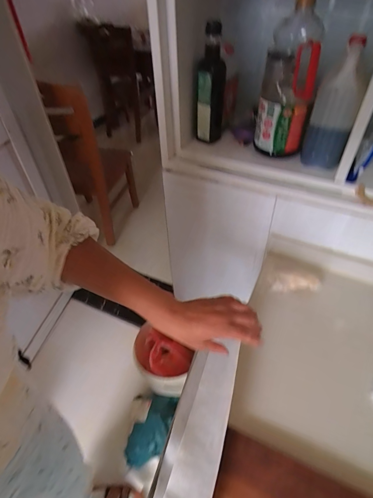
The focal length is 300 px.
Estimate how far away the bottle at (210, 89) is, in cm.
69.4
